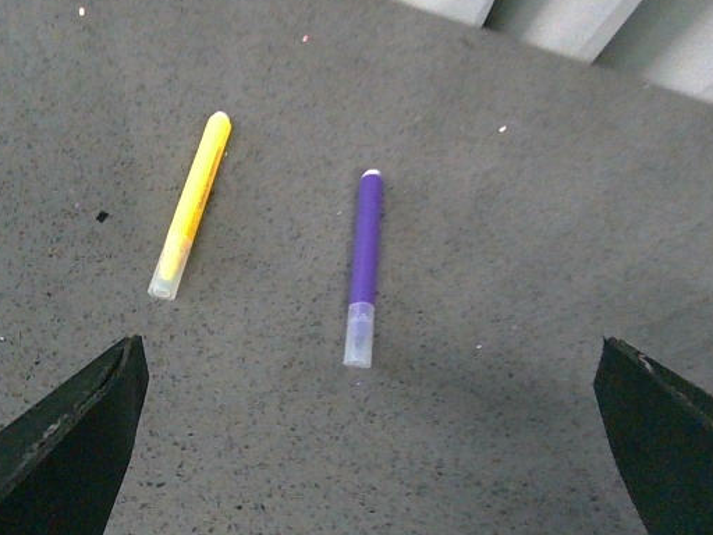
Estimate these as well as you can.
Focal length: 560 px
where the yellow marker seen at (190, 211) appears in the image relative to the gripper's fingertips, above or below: Above.
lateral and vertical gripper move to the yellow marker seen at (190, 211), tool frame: Left by 0.08 m, then down by 0.08 m.
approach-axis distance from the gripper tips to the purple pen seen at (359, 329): 0.17 m.
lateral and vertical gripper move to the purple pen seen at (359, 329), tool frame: Right by 0.02 m, then down by 0.13 m.
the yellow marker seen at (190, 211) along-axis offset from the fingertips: 0.22 m.
